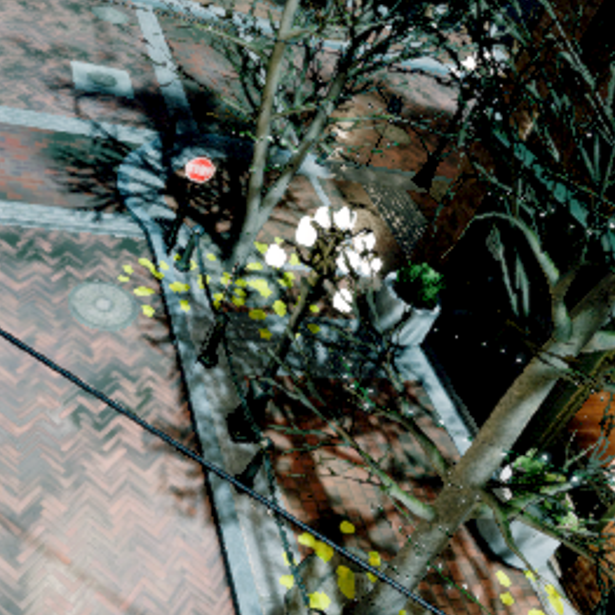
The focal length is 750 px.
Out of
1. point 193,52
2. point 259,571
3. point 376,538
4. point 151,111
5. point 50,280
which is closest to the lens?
point 259,571

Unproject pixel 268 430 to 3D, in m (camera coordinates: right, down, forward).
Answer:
(-0.56, 1.53, 10.74)

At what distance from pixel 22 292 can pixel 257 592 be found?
17.0 feet

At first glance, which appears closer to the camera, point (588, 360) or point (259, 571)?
point (259, 571)

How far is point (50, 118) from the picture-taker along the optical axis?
14.4 meters

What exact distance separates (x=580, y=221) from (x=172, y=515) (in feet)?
20.6

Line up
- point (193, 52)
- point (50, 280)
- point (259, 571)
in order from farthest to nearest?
1. point (193, 52)
2. point (50, 280)
3. point (259, 571)

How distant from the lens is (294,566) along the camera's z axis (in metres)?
8.65

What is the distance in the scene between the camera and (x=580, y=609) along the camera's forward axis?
34.5ft

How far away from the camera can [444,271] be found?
12999mm

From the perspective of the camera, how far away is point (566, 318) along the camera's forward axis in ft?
20.3

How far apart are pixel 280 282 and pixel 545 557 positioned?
5.58m

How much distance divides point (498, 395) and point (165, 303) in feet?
17.3

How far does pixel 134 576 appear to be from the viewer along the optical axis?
8733 mm

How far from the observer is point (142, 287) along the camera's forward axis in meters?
11.9

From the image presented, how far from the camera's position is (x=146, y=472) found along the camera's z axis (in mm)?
9658

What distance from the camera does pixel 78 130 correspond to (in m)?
14.5

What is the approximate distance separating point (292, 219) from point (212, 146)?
273cm

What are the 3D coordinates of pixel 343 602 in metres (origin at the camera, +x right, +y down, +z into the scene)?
(0.37, 3.13, 9.36)

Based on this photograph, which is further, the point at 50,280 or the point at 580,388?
the point at 50,280

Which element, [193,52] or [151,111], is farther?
[193,52]

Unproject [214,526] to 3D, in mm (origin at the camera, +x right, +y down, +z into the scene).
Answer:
(-1121, 2428, 9536)

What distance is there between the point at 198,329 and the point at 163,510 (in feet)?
9.66
